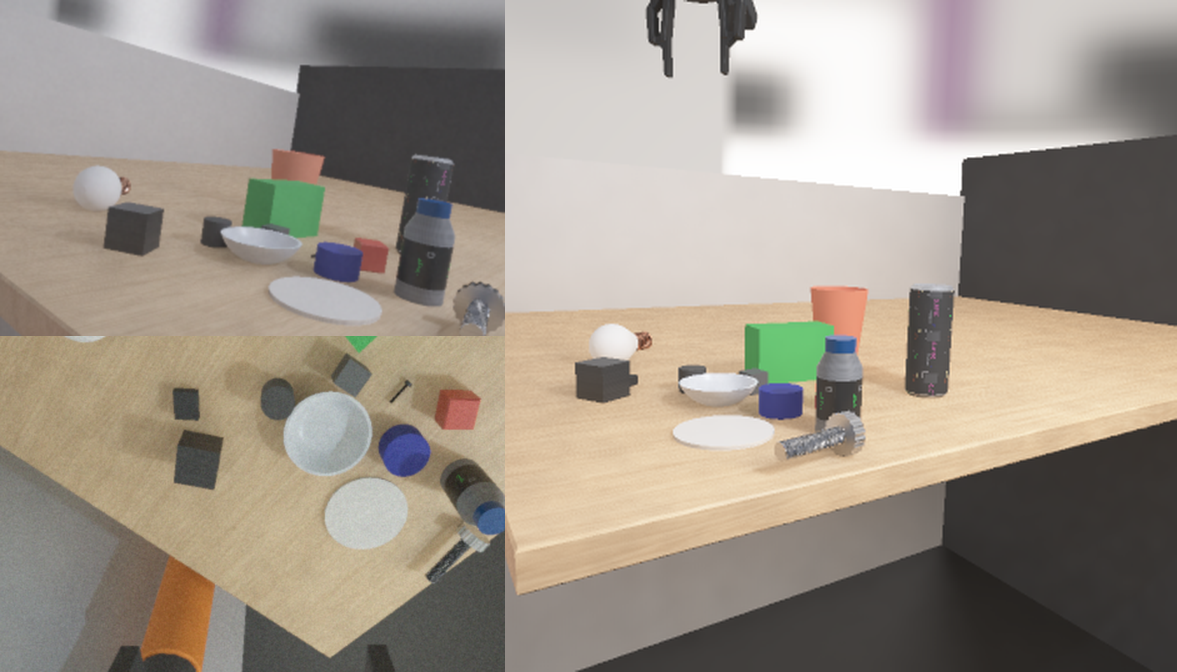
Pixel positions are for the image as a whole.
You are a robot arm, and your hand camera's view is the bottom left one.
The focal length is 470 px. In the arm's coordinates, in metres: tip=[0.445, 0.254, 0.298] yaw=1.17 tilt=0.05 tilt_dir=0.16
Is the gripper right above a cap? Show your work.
Cap: at (278, 399)
Going straight down, the gripper lands at: (265, 359)
Offset right in the image: about 0.011 m
Offset up in the image: about -0.029 m
Image right, in the arm's axes = (cos(yaw), sin(yaw)) = (cos(1.17), sin(1.17)) = (0.390, 0.921)
Image up, in the arm's axes = (-sin(yaw), cos(yaw)) = (-0.921, 0.390)
Move = offset right * image right + offset up * image up = 0.011 * (0.390, 0.921) + (-0.029) * (-0.921, 0.390) = (0.031, -0.001) m
Goal = tip + move = (0.445, 0.254) + (0.031, -0.001) = (0.476, 0.253) m
Distance to move = sqrt(0.031^2 + (-0.001)^2) = 0.031 m
Lined up (within 0.02 m)? 0.031 >= 0.02, so no
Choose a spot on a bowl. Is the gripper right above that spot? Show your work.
Bowl: at (328, 434)
Going straight down, the gripper lands at: (265, 359)
Offset right in the image: about 0.061 m
Offset up in the image: about -0.073 m
Image right, in the arm's axes = (cos(yaw), sin(yaw)) = (cos(1.17), sin(1.17)) = (0.390, 0.921)
Image up, in the arm's axes = (-sin(yaw), cos(yaw)) = (-0.921, 0.390)
Move = offset right * image right + offset up * image up = 0.061 * (0.390, 0.921) + (-0.073) * (-0.921, 0.390) = (0.091, 0.028) m
Goal = tip + move = (0.445, 0.254) + (0.091, 0.028) = (0.536, 0.282) m
Distance to move = sqrt(0.091^2 + 0.028^2) = 0.095 m
Lined up (within 0.02 m)? 0.095 >= 0.02, so no
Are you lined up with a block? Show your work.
Block: at (350, 375)
Going straight down, the gripper lands at: (265, 359)
Offset right in the image: about 0.077 m
Offset up in the image: about -0.010 m
Image right, in the arm's axes = (cos(yaw), sin(yaw)) = (cos(1.17), sin(1.17)) = (0.390, 0.921)
Image up, in the arm's axes = (-sin(yaw), cos(yaw)) = (-0.921, 0.390)
Move = offset right * image right + offset up * image up = 0.077 * (0.390, 0.921) + (-0.010) * (-0.921, 0.390) = (0.039, 0.067) m
Goal = tip + move = (0.445, 0.254) + (0.039, 0.067) = (0.484, 0.321) m
Distance to move = sqrt(0.039^2 + 0.067^2) = 0.078 m
Lined up (within 0.02 m)? 0.078 >= 0.02, so no
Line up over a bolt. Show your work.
Bolt: at (406, 383)
Going straight down, the gripper lands at: (265, 359)
Offset right in the image: about 0.134 m
Offset up in the image: about -0.024 m
Image right, in the arm's axes = (cos(yaw), sin(yaw)) = (cos(1.17), sin(1.17)) = (0.390, 0.921)
Image up, in the arm's axes = (-sin(yaw), cos(yaw)) = (-0.921, 0.390)
Move = offset right * image right + offset up * image up = 0.134 * (0.390, 0.921) + (-0.024) * (-0.921, 0.390) = (0.074, 0.114) m
Goal = tip + move = (0.445, 0.254) + (0.074, 0.114) = (0.519, 0.368) m
Distance to move = sqrt(0.074^2 + 0.114^2) = 0.136 m
Lined up already (within 0.02 m)? 0.136 >= 0.02, so no
